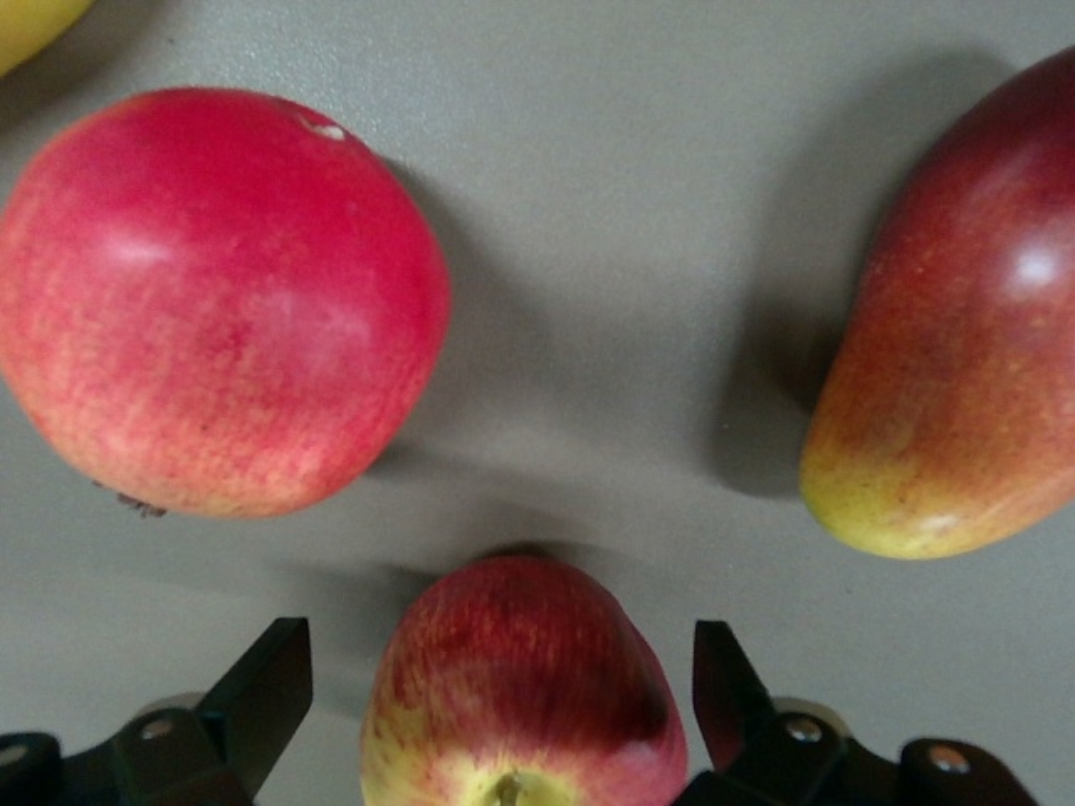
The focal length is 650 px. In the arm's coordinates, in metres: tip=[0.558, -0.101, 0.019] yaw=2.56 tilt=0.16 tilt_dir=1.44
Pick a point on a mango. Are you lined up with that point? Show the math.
Mango: at (958, 336)
Spot straight below the gripper: (502, 656)
Error right in the image ≈ 0.092 m
Error up in the image ≈ 0.082 m
Image right, in the arm's axes = (cos(yaw), sin(yaw)) = (cos(2.56), sin(2.56)) = (-0.836, 0.549)
Image up, in the arm's axes = (-sin(yaw), cos(yaw)) = (-0.549, -0.836)
Move = error right * image right + error up * image up = 0.092 * (-0.836, 0.549) + 0.082 * (-0.549, -0.836) = (-0.122, -0.018) m
Goal = tip + move = (0.558, -0.101) + (-0.122, -0.018) = (0.436, -0.119) m
Length of the move = sqrt((-0.122)^2 + (-0.018)^2) = 0.123 m
Lined up (within 0.02 m)? 0.123 >= 0.02, so no
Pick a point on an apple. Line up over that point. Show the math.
Apple: at (523, 689)
Spot straight below the gripper: (502, 656)
Error right in the image ≈ 0.005 m
Error up in the image ≈ 0.015 m, after correcting for the viewing angle (in raw pixels, the point is below the landing spot)
Image right, in the arm's axes = (cos(yaw), sin(yaw)) = (cos(2.56), sin(2.56)) = (-0.836, 0.549)
Image up, in the arm's axes = (-sin(yaw), cos(yaw)) = (-0.549, -0.836)
Move = error right * image right + error up * image up = 0.005 * (-0.836, 0.549) + 0.015 * (-0.549, -0.836) = (-0.012, -0.010) m
Goal = tip + move = (0.558, -0.101) + (-0.012, -0.010) = (0.546, -0.111) m
Length of the move = sqrt((-0.012)^2 + (-0.010)^2) = 0.016 m
Lined up to begin with (within 0.02 m)? 0.016 < 0.02, so yes
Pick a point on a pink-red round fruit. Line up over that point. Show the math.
Pink-red round fruit: at (220, 303)
Spot straight below the gripper: (502, 656)
Error right in the image ≈ -0.037 m
Error up in the image ≈ 0.093 m
Image right, in the arm's axes = (cos(yaw), sin(yaw)) = (cos(2.56), sin(2.56)) = (-0.836, 0.549)
Image up, in the arm's axes = (-sin(yaw), cos(yaw)) = (-0.549, -0.836)
Move = error right * image right + error up * image up = -0.037 * (-0.836, 0.549) + 0.093 * (-0.549, -0.836) = (-0.020, -0.098) m
Goal = tip + move = (0.558, -0.101) + (-0.020, -0.098) = (0.538, -0.199) m
Length of the move = sqrt((-0.020)^2 + (-0.098)^2) = 0.100 m
Lined up to begin with (within 0.02 m)? 0.100 >= 0.02, so no
